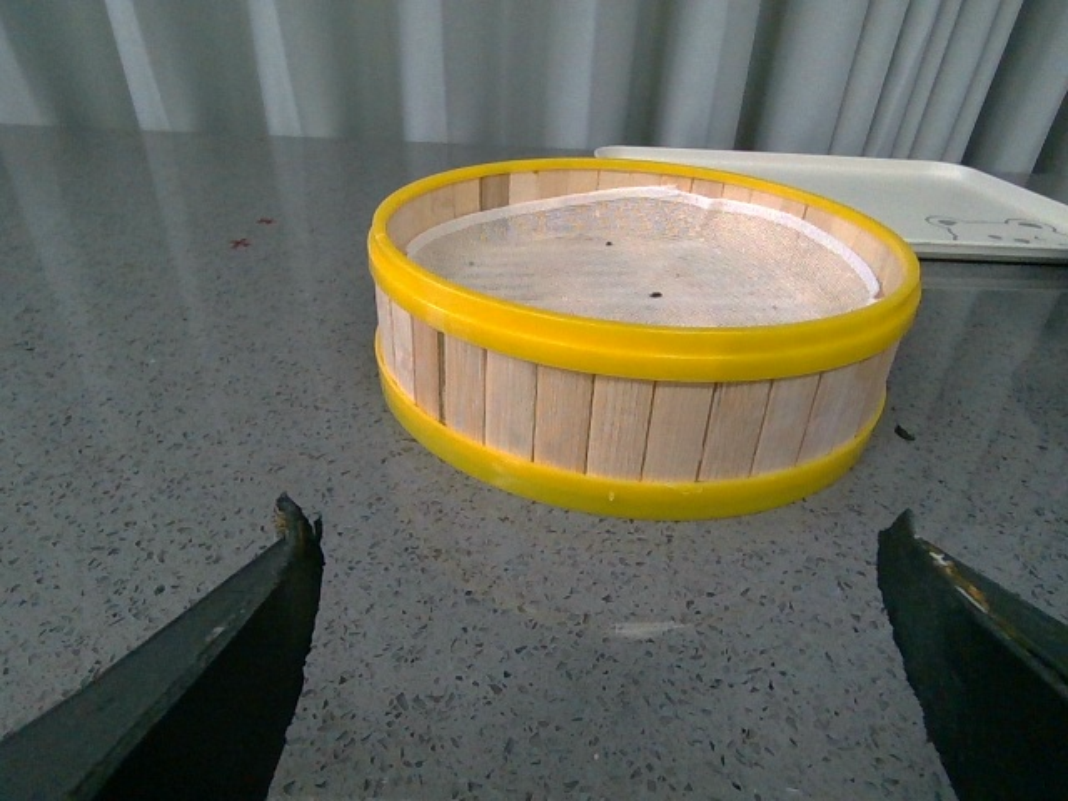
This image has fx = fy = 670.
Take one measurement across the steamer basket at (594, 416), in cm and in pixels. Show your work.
True span ≈ 17.9 cm
Edge pixels: (379, 319), (892, 359)
Span in the image = √((892 - 379)² + (359 - 319)²) = 515 px
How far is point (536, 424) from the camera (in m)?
0.208
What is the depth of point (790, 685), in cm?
16.7
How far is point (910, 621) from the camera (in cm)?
9.2
